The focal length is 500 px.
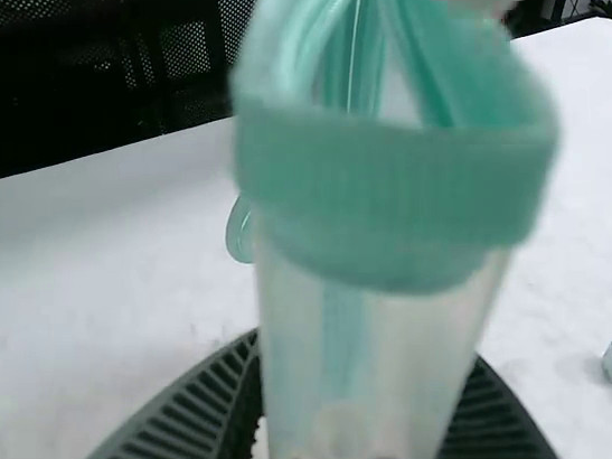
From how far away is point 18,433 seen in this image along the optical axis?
0.822ft

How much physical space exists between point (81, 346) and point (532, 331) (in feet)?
0.835

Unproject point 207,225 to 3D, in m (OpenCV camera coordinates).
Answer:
(-0.071, -0.003, 0.364)

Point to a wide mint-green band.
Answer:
(394, 205)

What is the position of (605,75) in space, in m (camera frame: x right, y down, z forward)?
(0.298, -0.153, 0.508)

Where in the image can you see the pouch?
(377, 347)

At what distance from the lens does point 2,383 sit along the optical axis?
0.897 ft

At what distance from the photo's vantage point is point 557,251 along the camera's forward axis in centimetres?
32.7

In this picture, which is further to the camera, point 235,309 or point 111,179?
point 111,179

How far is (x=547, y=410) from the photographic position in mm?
245

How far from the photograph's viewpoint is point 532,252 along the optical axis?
327mm

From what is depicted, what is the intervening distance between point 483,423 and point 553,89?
0.480m

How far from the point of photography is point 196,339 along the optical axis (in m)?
0.289

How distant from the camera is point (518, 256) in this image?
12.76 inches

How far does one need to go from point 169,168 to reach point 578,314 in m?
0.317

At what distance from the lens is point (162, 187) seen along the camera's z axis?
40.3 centimetres

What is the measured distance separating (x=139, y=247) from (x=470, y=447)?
0.990 ft

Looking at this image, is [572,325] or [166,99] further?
[166,99]

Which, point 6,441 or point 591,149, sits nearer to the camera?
point 6,441
